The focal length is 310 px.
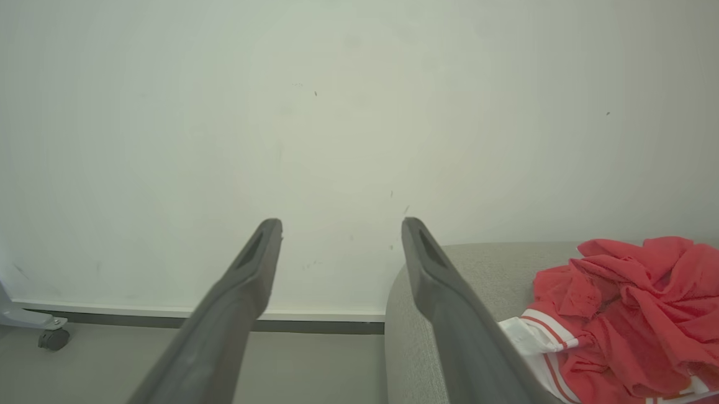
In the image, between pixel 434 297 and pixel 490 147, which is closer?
pixel 434 297

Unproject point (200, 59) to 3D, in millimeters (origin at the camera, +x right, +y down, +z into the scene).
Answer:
(-302, -271, 577)

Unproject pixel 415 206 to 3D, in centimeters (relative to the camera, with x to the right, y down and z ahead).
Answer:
(11.8, 0.9, 65.0)

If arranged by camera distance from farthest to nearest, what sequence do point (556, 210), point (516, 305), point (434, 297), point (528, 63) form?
point (556, 210), point (528, 63), point (516, 305), point (434, 297)

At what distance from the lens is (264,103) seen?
59.9 centimetres

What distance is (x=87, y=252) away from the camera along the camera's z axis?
74.0 centimetres

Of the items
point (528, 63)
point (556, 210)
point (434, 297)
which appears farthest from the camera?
point (556, 210)

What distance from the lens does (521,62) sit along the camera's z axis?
54.5 centimetres

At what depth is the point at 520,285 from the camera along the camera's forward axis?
0.389 meters

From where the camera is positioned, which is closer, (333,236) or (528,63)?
(528,63)

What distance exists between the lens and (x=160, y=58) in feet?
1.904

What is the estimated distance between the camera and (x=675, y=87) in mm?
531

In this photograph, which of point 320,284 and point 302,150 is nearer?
point 302,150

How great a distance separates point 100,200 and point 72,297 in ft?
1.156

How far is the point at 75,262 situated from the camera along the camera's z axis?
75.4 cm

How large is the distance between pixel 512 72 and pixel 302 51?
0.379m

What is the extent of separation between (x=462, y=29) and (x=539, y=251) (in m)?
0.393

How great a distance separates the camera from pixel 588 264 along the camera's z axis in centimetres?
27.3

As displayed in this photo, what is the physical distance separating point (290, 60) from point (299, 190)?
0.252 metres

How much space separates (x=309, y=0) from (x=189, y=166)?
1.338 ft

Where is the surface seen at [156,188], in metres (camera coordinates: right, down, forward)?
(-0.458, -0.031, 0.672)

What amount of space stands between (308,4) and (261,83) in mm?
161

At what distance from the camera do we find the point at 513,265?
43.4 cm
